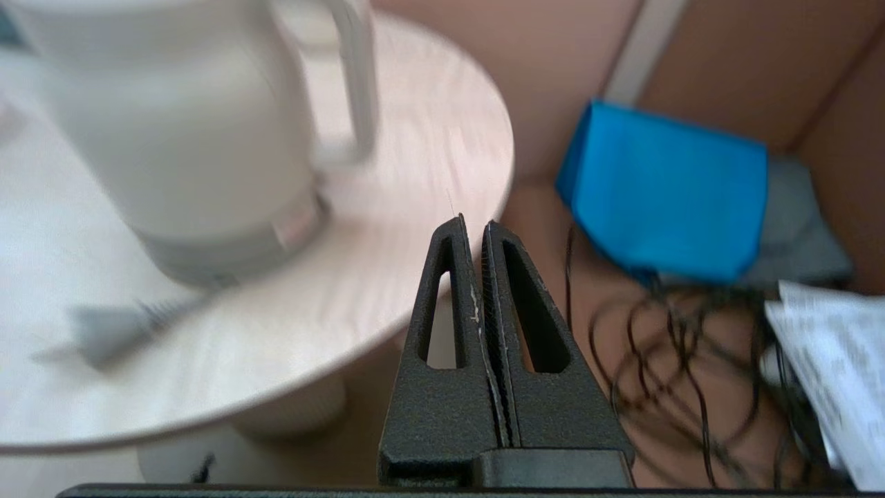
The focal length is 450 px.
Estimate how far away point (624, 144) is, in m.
0.670
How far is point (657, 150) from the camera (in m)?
0.678
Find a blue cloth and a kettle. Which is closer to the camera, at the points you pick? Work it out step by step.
Blue cloth: at (662, 182), depth: about 67.0 cm
Kettle: at (176, 88), depth: about 20.5 cm
Comparison: 20.5 < 67.0
Answer: kettle
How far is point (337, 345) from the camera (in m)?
0.285
